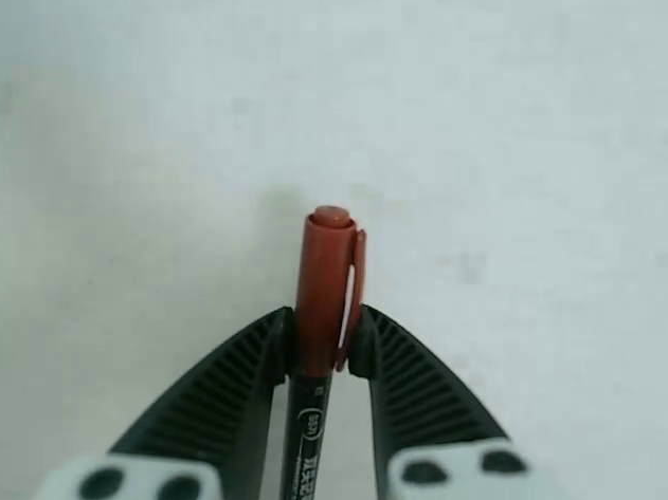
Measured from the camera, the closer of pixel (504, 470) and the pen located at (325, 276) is pixel (504, 470).
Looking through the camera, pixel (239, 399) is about 9.8cm away.
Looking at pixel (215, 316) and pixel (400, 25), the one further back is pixel (215, 316).
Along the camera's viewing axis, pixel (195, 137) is 16.4cm out.
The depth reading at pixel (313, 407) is 14.0cm.
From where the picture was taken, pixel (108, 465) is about 7.6cm away.
